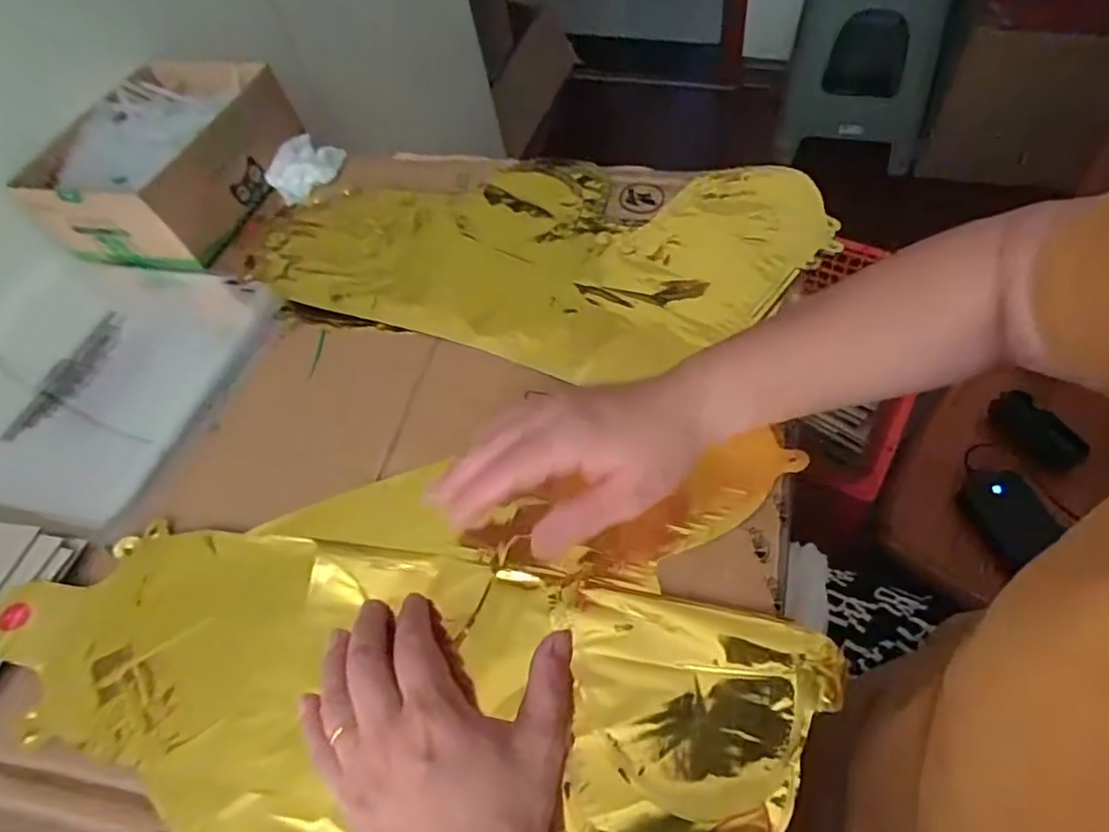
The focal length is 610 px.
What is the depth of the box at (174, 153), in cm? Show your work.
Endpoints: (266, 66), (79, 255)
Actual size ≈ 22.7 cm
Size in pixels = √((266 - 79)² + (255 - 66)²) = 266 px
Distance from the camera = focal length × actual size / size in pixels = 610 × 22.7 / 266 = 52.1 cm
